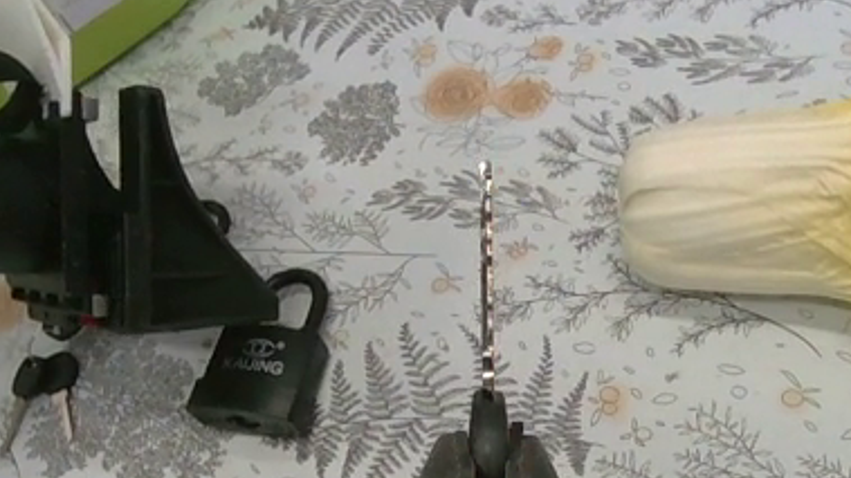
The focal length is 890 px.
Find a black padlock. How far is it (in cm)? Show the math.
Position in the image: (261, 382)
Opposite edges: (220, 338), (327, 365)
Size in the image = √((327 - 220)² + (365 - 338)²) = 110 px
True size ≈ 5.3 cm
Depth = focal length × true size / size in the image = 890 × 5.3 / 110 = 42.9 cm
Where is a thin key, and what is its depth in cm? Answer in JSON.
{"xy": [32, 371], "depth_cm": 46.6}
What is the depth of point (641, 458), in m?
0.38
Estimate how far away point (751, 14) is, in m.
0.48
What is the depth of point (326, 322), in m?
0.45
